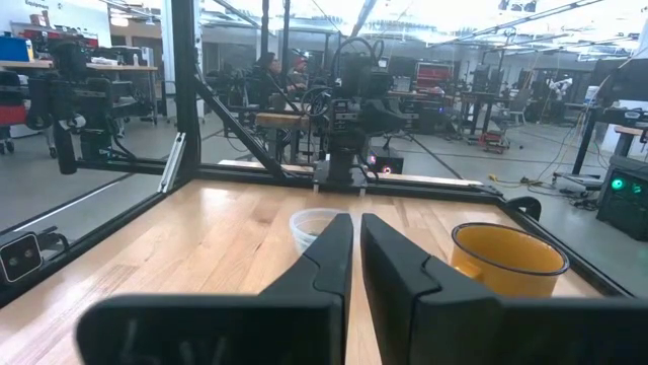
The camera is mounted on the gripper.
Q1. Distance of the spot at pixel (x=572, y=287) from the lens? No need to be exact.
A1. 45 cm

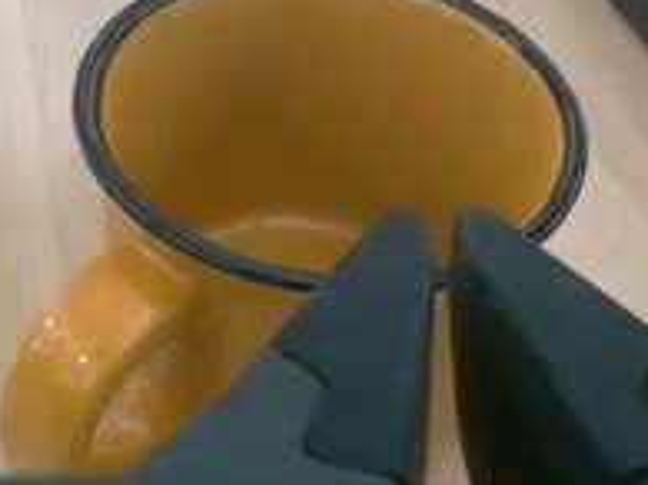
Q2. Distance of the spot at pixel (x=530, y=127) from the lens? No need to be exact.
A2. 25 cm

